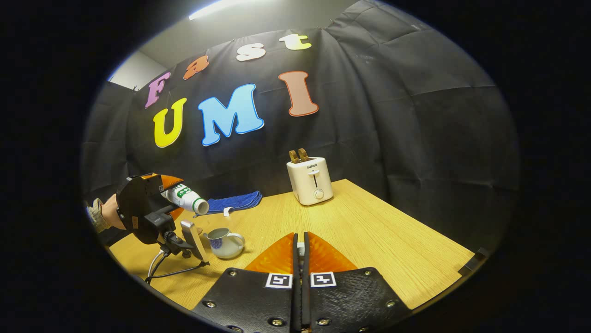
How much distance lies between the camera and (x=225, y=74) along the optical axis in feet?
2.055

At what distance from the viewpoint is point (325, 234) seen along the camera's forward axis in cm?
27.8

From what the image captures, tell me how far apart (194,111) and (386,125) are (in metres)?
0.986

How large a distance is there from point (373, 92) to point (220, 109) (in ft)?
2.515

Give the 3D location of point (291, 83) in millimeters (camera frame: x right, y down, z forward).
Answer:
(-33, -528, 662)

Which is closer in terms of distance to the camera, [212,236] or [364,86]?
[212,236]

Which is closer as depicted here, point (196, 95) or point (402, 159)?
point (402, 159)

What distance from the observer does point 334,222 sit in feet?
1.064

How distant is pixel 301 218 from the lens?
1.312 feet

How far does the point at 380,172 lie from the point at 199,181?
0.913 meters

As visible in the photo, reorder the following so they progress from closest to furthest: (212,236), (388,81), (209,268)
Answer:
(209,268) → (212,236) → (388,81)

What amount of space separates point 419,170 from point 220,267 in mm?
668

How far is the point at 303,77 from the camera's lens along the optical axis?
0.662 meters

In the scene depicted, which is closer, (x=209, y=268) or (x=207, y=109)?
(x=209, y=268)

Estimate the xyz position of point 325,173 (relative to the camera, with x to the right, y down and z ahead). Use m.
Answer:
(0.093, 0.010, 0.474)

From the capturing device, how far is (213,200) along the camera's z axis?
2.320ft

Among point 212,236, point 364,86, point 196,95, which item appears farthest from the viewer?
point 196,95

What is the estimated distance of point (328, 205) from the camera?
1.464 feet

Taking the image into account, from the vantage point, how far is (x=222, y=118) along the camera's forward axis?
652 millimetres

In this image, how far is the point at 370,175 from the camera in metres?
0.612

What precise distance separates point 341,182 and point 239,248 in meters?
0.527

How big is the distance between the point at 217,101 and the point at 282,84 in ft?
1.225

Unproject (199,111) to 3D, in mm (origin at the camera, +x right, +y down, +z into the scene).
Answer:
(-556, -381, 636)
